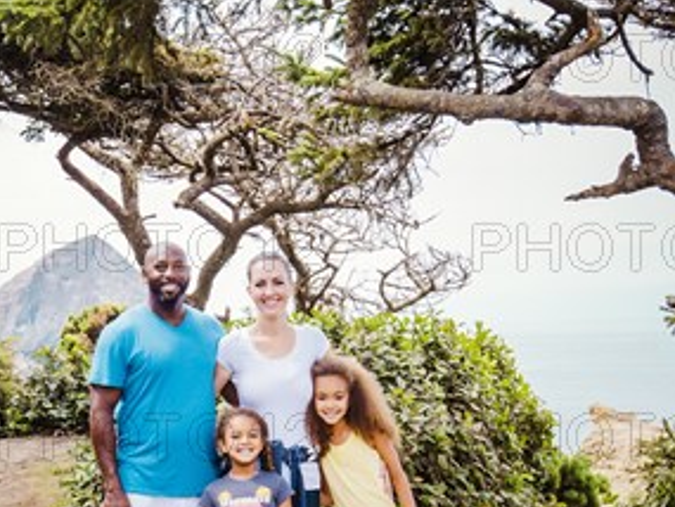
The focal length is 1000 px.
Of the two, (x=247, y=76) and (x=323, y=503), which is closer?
(x=323, y=503)

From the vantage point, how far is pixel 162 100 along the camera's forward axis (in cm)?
1271

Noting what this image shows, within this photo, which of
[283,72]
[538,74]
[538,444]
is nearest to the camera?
[538,74]

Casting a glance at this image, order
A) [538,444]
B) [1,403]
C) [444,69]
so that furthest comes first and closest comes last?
1. [1,403]
2. [538,444]
3. [444,69]

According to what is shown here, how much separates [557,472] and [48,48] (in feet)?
20.7

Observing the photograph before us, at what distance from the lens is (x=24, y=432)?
13489 millimetres

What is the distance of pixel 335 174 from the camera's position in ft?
36.8

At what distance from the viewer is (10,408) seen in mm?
13848

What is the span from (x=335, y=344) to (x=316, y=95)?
3465mm

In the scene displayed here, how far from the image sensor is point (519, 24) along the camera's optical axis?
825 centimetres

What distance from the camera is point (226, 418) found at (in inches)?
188

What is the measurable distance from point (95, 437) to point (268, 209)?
847cm

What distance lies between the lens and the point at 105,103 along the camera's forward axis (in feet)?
39.3

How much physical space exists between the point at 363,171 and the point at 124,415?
5.51 metres

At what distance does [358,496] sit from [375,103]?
2.56 meters

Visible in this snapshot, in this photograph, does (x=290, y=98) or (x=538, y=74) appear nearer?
(x=538, y=74)

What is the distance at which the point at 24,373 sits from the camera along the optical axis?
1483 cm

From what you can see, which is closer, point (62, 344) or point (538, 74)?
point (538, 74)

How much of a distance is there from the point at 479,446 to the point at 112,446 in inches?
155

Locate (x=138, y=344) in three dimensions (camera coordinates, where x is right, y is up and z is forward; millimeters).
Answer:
(-992, -454, 4887)

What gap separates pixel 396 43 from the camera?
8.18 meters

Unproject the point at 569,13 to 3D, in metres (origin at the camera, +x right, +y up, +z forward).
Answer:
(1.67, 1.74, 7.63)

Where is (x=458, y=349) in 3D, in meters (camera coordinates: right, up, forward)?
(1.03, -0.84, 8.78)
